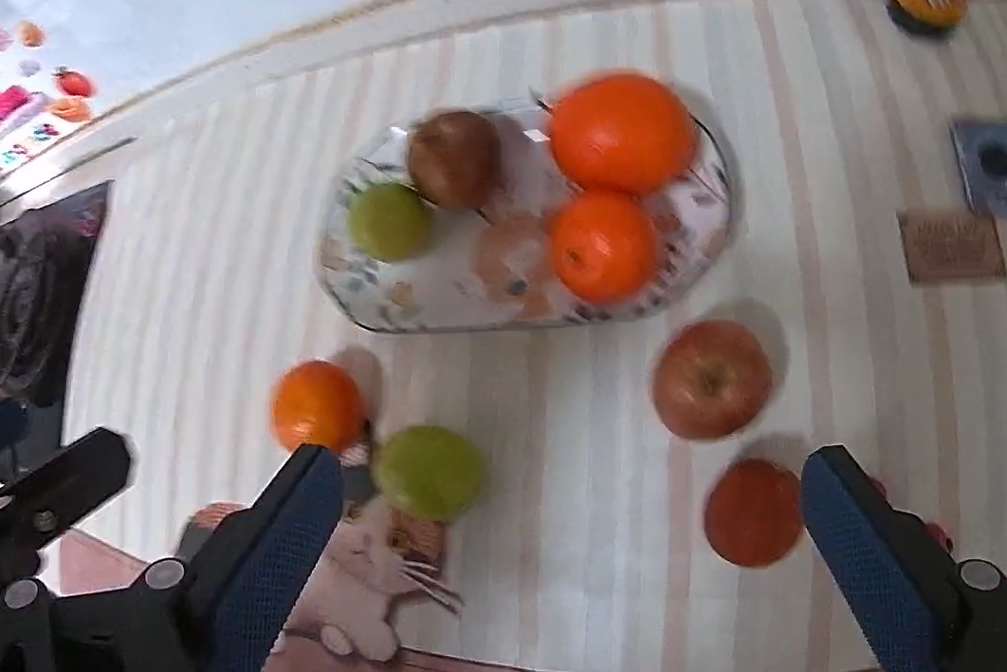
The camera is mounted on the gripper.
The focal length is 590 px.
Teleop here, how wide is the brown apple at x=713, y=376 so I can set the jaws? Answer: roughly 6.0 cm
I want to know how far the patterned plate at x=481, y=277 is from the brown plaque at x=944, y=243. Answer: roughly 29.6 cm
